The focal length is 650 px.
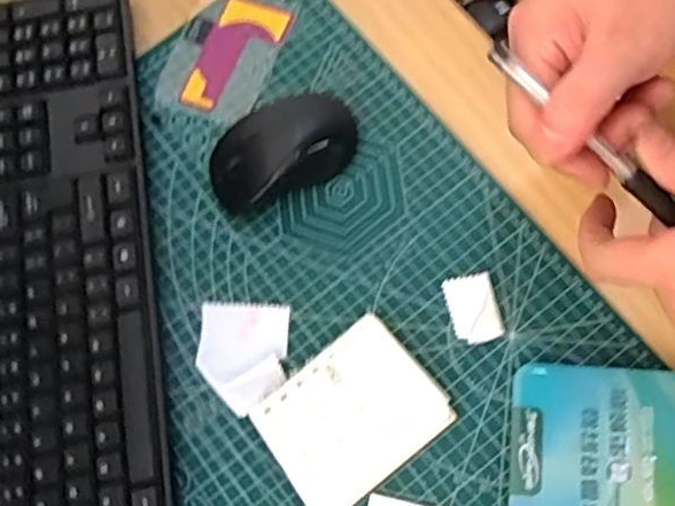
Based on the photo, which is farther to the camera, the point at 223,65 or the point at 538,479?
the point at 223,65

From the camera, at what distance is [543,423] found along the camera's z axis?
35.7 centimetres

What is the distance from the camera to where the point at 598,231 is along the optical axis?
285mm

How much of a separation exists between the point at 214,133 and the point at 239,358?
6.50 inches

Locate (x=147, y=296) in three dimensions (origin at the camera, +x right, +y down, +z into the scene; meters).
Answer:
(-0.121, 0.029, 0.442)

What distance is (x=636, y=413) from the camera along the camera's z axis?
1.140 feet

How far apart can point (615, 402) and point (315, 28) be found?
0.335 meters

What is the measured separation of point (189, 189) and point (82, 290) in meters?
0.097

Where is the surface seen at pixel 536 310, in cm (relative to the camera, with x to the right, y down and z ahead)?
(12.6, 3.6, 39.6)

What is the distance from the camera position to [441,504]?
375 millimetres

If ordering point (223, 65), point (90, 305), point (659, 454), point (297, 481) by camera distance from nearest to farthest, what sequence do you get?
point (659, 454), point (297, 481), point (90, 305), point (223, 65)

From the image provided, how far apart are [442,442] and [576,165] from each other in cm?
19.8

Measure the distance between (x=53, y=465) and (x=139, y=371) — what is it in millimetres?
71

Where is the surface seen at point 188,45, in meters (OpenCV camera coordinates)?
(-0.107, -0.152, 0.507)

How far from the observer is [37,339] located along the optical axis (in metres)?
0.437

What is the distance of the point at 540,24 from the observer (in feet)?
0.873

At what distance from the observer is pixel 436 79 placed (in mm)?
447

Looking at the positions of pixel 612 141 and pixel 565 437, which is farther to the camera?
pixel 565 437

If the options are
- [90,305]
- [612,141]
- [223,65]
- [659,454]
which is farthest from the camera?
[223,65]

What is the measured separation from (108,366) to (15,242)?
0.109 m

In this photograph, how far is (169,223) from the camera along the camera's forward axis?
47.1cm

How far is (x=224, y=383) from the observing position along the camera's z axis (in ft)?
1.377

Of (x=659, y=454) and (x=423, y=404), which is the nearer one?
(x=659, y=454)
